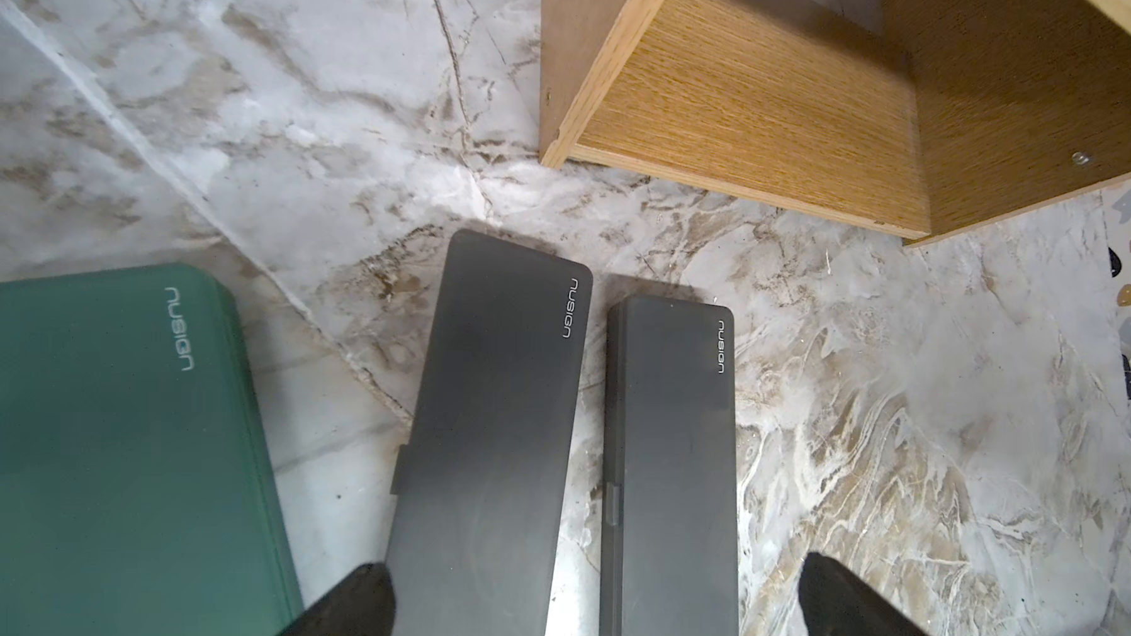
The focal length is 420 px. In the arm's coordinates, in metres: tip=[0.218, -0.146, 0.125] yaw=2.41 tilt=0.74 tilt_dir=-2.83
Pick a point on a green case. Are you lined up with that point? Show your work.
Green case: pixel (148, 582)
Spot straight below the gripper: (504, 503)
Offset right in the picture ~ -0.111 m
Offset up in the picture ~ -0.014 m
Picture right, in the arm's axes = (cos(yaw), sin(yaw)) = (cos(2.41), sin(2.41)) = (-0.744, 0.668)
Picture up, in the arm's axes = (-sin(yaw), cos(yaw)) = (-0.668, -0.744)
Move = offset right * picture right + offset up * picture up = -0.111 * (-0.744, 0.668) + (-0.014) * (-0.668, -0.744) = (0.092, -0.064) m
Target = tip + move = (0.218, -0.146) + (0.092, -0.064) = (0.310, -0.210) m
Length of the move = sqrt(0.092**2 + (-0.064)**2) = 0.112 m
Lined up (within 0.02 m)? 0.112 >= 0.02, so no
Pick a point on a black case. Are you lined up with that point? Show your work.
Black case: pixel (669, 545)
Spot straight below the gripper: (504, 503)
Offset right in the picture ~ 0.080 m
Offset up in the picture ~ -0.025 m
Picture right, in the arm's axes = (cos(yaw), sin(yaw)) = (cos(2.41), sin(2.41)) = (-0.744, 0.668)
Picture up, in the arm's axes = (-sin(yaw), cos(yaw)) = (-0.668, -0.744)
Move = offset right * picture right + offset up * picture up = 0.080 * (-0.744, 0.668) + (-0.025) * (-0.668, -0.744) = (-0.043, 0.072) m
Target = tip + move = (0.218, -0.146) + (-0.043, 0.072) = (0.175, -0.074) m
Length of the move = sqrt((-0.043)**2 + 0.072**2) = 0.084 m
Lined up (within 0.02 m)? 0.084 >= 0.02, so no
